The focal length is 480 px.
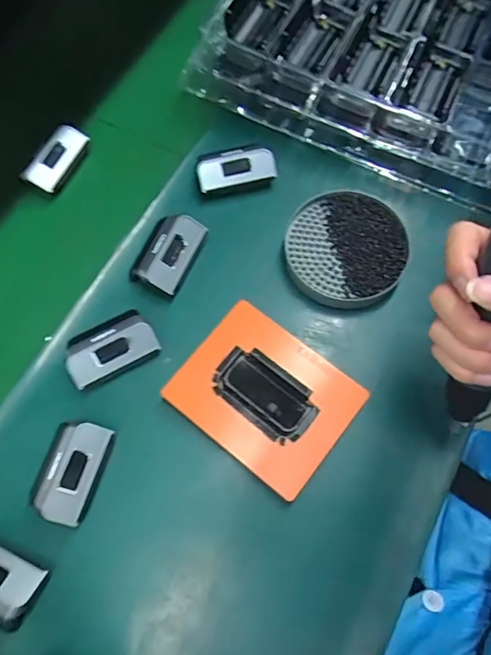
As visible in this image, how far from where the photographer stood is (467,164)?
443 mm

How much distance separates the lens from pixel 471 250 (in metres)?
0.28

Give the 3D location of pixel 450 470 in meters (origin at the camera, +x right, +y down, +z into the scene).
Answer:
(0.166, 0.116, 0.387)

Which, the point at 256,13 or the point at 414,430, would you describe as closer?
the point at 414,430

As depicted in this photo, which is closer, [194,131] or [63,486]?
[63,486]

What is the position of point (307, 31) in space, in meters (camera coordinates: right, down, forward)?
(0.060, -0.287, 0.463)

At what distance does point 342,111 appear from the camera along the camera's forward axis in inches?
17.85

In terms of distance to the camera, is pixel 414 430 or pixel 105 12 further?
pixel 105 12

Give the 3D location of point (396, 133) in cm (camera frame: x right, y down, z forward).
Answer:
(14.2, -18.2, 44.7)

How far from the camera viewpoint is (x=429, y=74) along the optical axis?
438mm

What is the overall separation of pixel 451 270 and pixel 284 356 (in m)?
0.17

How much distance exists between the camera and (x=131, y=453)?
414 millimetres

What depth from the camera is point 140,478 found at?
0.41 meters

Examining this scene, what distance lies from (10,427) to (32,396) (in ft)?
0.10

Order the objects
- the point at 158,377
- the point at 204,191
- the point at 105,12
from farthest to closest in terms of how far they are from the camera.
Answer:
the point at 105,12 > the point at 204,191 > the point at 158,377

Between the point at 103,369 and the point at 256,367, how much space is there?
0.13 m

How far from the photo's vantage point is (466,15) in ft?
1.53

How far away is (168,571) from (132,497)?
2.58 inches

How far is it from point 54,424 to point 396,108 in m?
0.41

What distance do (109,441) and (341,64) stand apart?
385 mm

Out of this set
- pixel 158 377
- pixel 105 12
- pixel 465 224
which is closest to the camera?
pixel 465 224

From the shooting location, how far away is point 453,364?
11.98 inches

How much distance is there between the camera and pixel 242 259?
0.48 m
